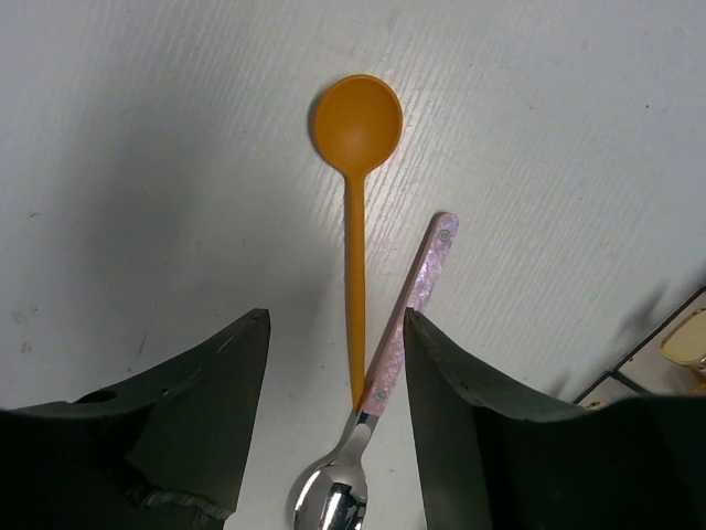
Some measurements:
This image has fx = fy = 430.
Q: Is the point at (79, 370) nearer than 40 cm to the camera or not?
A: Yes.
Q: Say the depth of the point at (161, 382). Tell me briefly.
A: The camera is 8.3 cm from the point at (161, 382).
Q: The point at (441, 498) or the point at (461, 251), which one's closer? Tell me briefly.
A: The point at (441, 498), it seems.
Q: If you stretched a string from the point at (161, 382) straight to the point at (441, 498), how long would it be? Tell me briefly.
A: I get 6.1 cm.
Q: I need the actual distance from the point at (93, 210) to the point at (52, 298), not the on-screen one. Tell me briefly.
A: They're about 4.8 cm apart.
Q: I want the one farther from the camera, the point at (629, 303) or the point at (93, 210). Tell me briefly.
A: Farther: the point at (629, 303)
